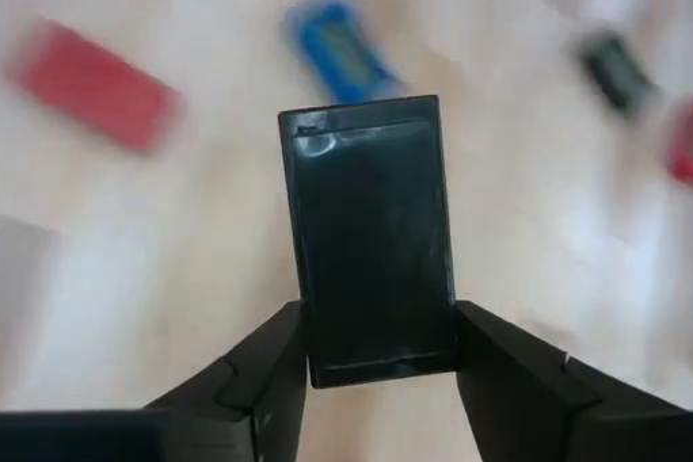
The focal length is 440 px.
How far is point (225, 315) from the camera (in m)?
0.229
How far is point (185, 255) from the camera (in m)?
0.225
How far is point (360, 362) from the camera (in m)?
0.105
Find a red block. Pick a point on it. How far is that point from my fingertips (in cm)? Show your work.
Where the fingertips would meet: pixel (385, 322), depth ≈ 11.0 cm
Red block: pixel (75, 76), depth ≈ 20.2 cm
Forward = object depth − fingertip depth = 20.2 − 11.0 = 9.2 cm
Right of the fingertips ≈ -13.5 cm
Down from the fingertips ≈ -9.8 cm
Straight-line distance = √(forward² + right² + down²) = √(9.2² + (-13.5)² + (-9.8)²) = 19.1 cm
